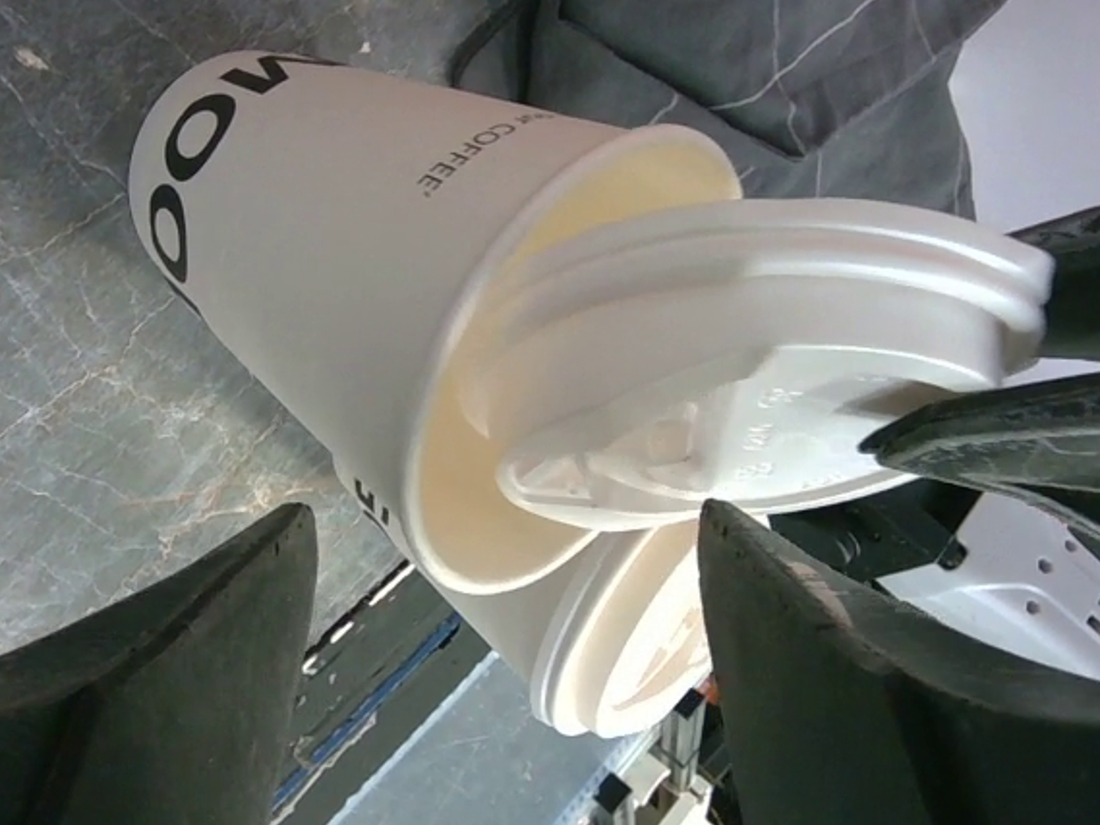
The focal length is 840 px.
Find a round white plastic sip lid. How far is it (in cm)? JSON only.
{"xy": [720, 337], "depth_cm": 10.2}
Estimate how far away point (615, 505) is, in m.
0.132
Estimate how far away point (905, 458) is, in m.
0.117
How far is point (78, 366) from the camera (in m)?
0.193
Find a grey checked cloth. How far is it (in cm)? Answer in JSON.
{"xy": [781, 47], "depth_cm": 26.1}
